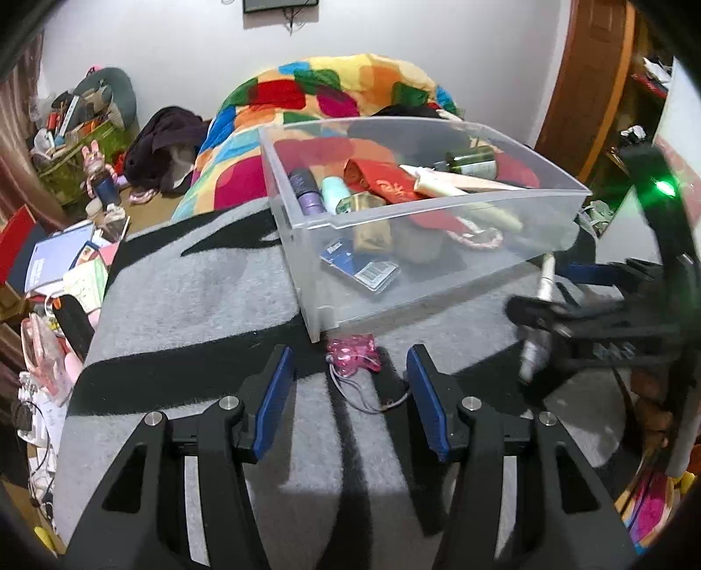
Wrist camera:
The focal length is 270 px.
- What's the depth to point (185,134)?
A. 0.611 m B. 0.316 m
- A. 0.611 m
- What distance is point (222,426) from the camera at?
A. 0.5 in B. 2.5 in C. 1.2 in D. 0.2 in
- B. 2.5 in
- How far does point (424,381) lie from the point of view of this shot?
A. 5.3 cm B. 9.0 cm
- B. 9.0 cm
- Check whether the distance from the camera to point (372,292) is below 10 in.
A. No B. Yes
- B. Yes
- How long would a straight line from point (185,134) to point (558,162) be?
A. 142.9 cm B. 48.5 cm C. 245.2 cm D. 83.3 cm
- C. 245.2 cm
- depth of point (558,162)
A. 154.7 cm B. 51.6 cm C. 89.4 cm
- A. 154.7 cm
